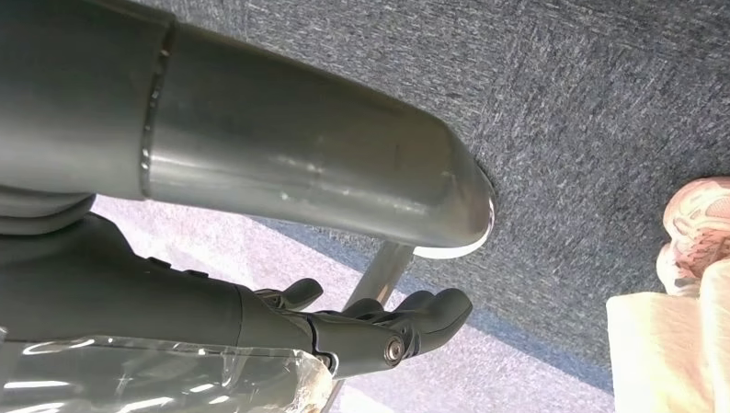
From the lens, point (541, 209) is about 75.5 cm away.
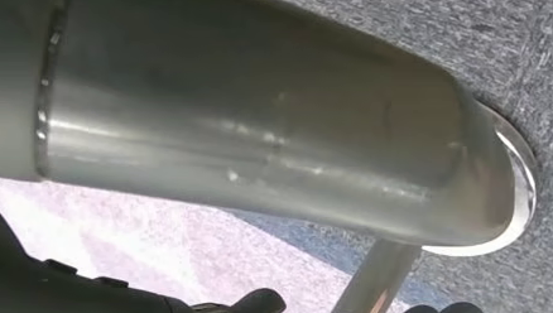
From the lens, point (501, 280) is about 89.2 cm away.
